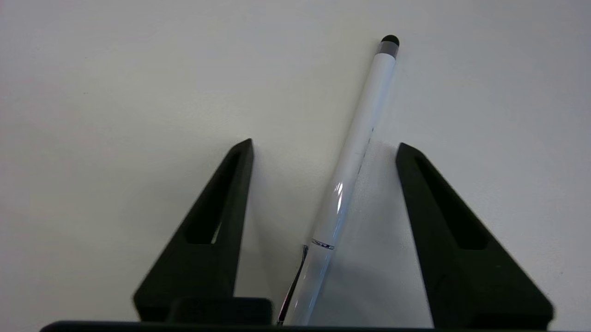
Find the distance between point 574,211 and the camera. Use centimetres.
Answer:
12.7
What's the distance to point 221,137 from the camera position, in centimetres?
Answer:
12.8
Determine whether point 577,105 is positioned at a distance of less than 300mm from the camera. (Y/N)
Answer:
Y.
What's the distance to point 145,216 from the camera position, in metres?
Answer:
0.122
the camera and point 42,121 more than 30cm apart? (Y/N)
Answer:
N.
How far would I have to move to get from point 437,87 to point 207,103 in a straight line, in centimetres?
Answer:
10.1
